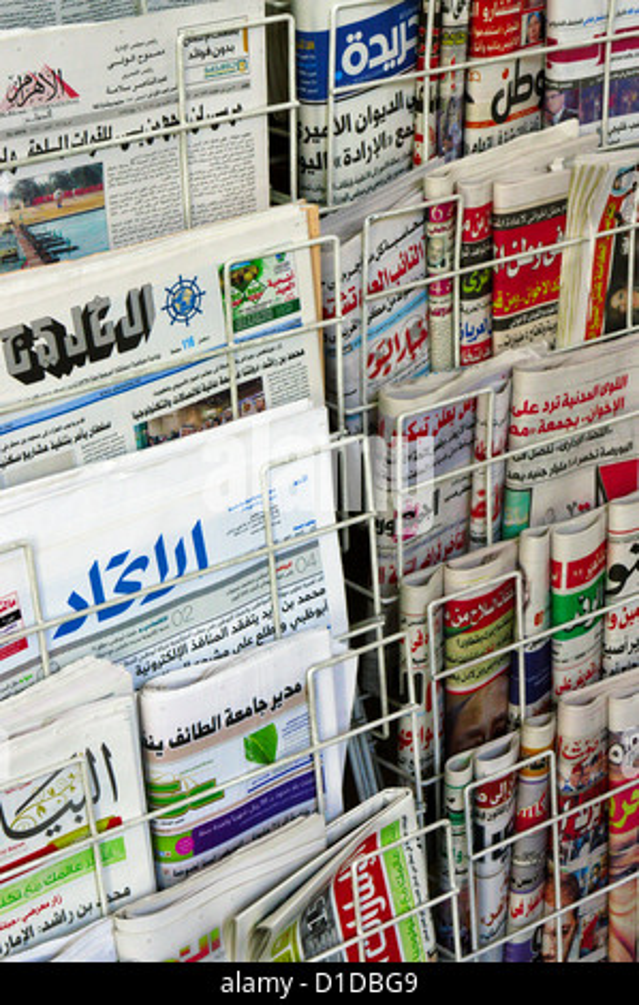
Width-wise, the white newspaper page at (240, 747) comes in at 0.9 feet.
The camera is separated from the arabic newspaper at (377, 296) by 7.3 feet.
